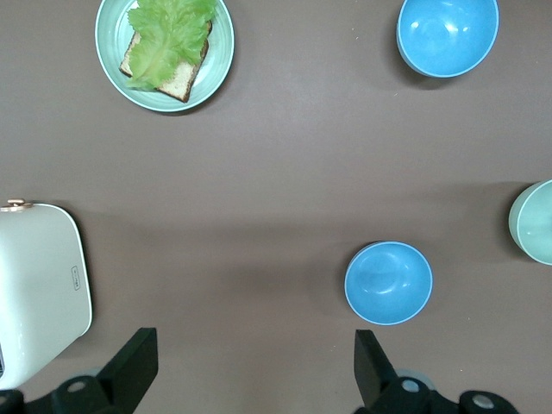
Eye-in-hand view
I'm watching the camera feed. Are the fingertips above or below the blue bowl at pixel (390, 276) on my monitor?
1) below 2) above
1
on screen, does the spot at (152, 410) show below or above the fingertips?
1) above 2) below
2
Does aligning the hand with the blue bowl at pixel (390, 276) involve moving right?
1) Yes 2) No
1
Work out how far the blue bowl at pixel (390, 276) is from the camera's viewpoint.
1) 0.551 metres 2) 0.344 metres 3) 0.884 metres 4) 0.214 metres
1
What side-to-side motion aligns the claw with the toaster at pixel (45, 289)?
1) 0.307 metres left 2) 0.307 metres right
1
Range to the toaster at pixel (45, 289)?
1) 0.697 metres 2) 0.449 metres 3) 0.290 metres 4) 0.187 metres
2
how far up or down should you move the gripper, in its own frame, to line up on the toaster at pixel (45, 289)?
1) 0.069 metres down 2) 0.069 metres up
1
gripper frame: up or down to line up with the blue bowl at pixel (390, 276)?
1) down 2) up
1
